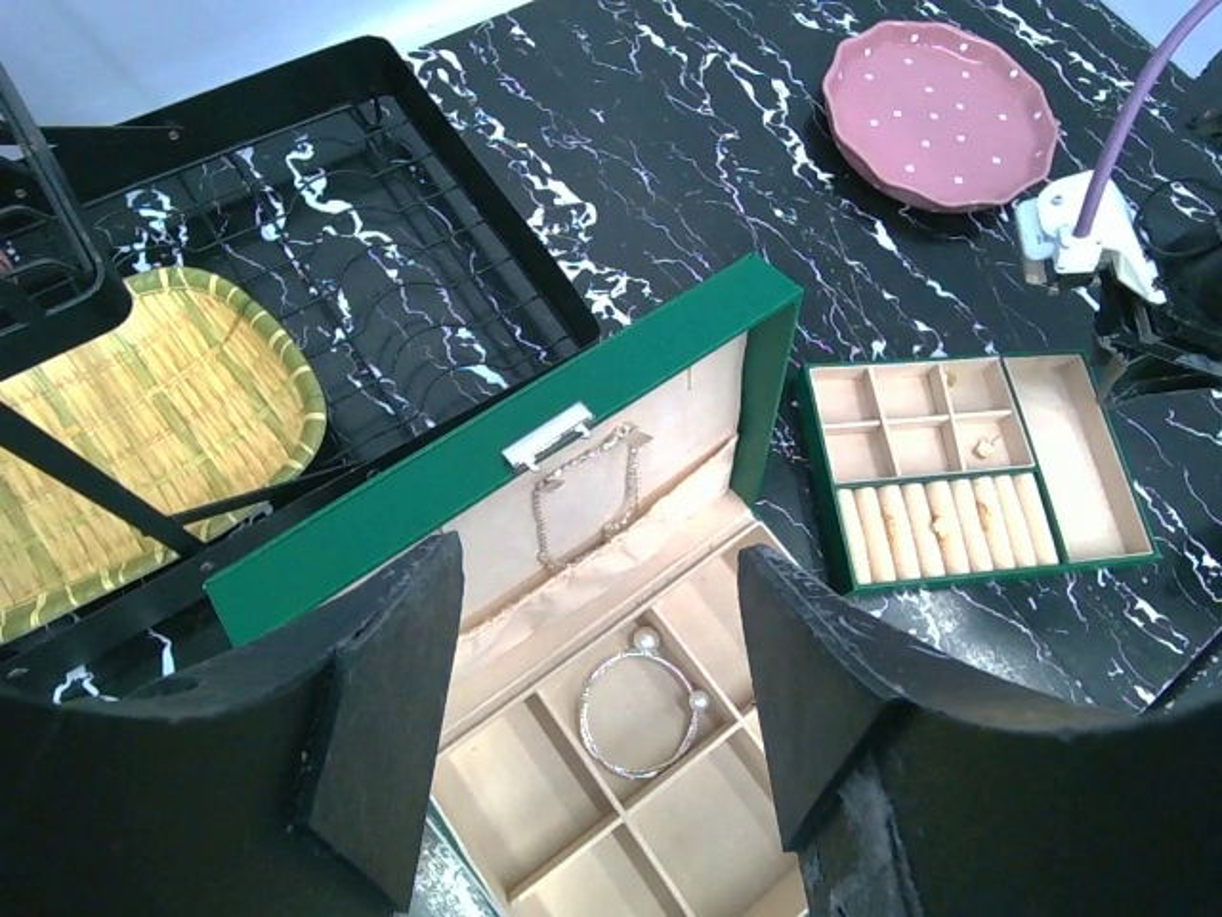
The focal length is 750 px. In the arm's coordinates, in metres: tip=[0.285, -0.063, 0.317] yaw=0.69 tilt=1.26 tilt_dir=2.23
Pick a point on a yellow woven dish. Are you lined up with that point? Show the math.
Yellow woven dish: at (197, 405)
Going straight down, the gripper lands at: (560, 701)
Error right in the image ≈ -0.221 m
Error up in the image ≈ 0.161 m
Image right, in the arm's axes = (cos(yaw), sin(yaw)) = (cos(0.69), sin(0.69)) = (0.771, 0.637)
Image up, in the arm's axes = (-sin(yaw), cos(yaw)) = (-0.637, 0.771)
Move = error right × image right + error up × image up = -0.221 × (0.771, 0.637) + 0.161 × (-0.637, 0.771) = (-0.273, -0.017) m
Goal = tip + move = (0.285, -0.063) + (-0.273, -0.017) = (0.012, -0.080) m
Distance to move = √((-0.273)² + (-0.017)²) = 0.274 m
Lined up (within 0.02 m)? 0.274 ≥ 0.02, so no
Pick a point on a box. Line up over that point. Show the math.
Box: at (961, 469)
Going straight down, the gripper lands at: (560, 701)
Error right in the image ≈ 0.264 m
Error up in the image ≈ 0.153 m
Image right, in the arm's axes = (cos(yaw), sin(yaw)) = (cos(0.69), sin(0.69)) = (0.771, 0.637)
Image up, in the arm's axes = (-sin(yaw), cos(yaw)) = (-0.637, 0.771)
Move = error right × image right + error up × image up = 0.264 × (0.771, 0.637) + 0.153 × (-0.637, 0.771) = (0.106, 0.286) m
Goal = tip + move = (0.285, -0.063) + (0.106, 0.286) = (0.391, 0.223) m
Distance to move = √(0.106² + 0.286²) = 0.305 m
Already lined up (within 0.02 m)? 0.305 ≥ 0.02, so no
